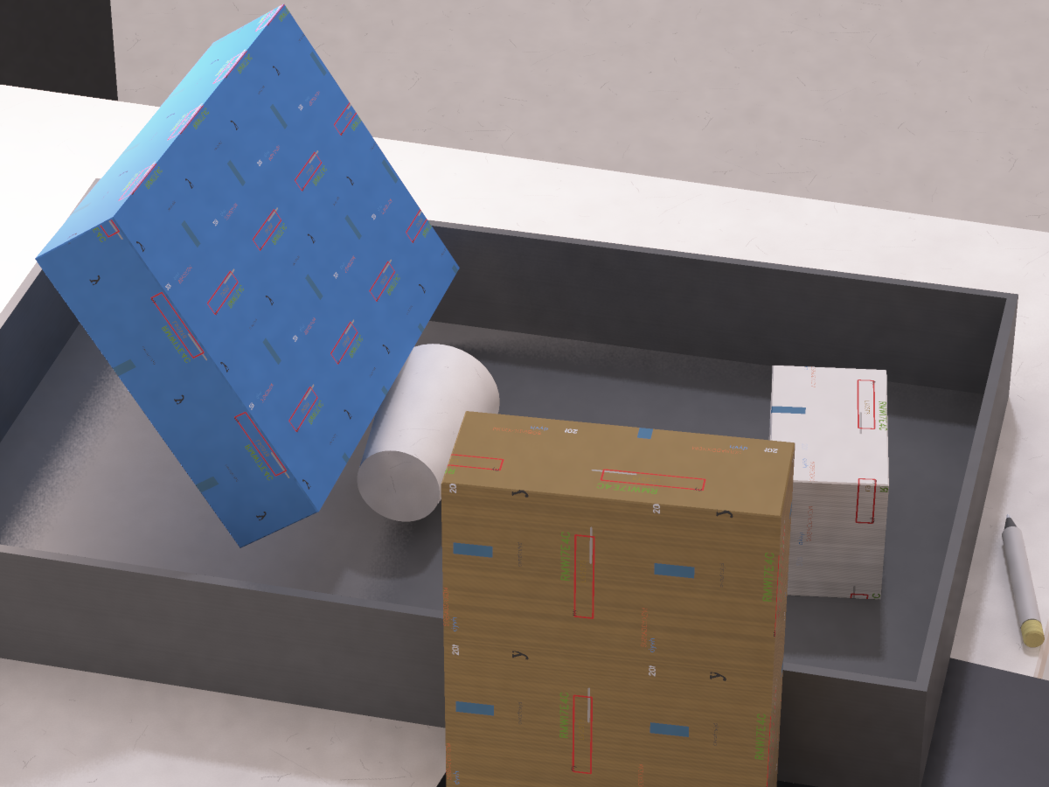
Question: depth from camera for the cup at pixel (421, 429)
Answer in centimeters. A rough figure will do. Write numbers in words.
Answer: One hundred ninety-four centimetres.

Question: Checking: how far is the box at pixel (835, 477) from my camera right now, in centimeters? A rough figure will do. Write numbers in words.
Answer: One hundred eighty-seven centimetres.

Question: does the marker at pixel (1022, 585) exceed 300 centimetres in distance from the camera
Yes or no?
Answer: No.

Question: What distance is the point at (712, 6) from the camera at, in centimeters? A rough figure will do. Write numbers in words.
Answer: Four hundred forty-four centimetres.

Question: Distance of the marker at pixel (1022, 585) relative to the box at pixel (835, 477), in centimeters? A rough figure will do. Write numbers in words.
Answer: Thirteen centimetres.

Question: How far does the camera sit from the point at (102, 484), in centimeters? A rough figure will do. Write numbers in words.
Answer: Two hundred centimetres.

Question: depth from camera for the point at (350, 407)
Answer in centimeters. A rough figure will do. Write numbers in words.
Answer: One hundred ninety-one centimetres.

